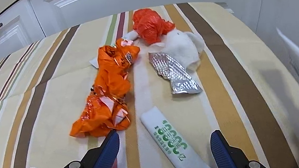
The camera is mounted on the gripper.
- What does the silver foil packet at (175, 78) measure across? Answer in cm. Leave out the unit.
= 2.3
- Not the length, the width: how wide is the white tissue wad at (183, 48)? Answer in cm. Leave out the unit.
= 4.3
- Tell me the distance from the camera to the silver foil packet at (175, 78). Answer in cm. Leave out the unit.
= 17.0
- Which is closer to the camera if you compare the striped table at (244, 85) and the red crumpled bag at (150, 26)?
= striped table
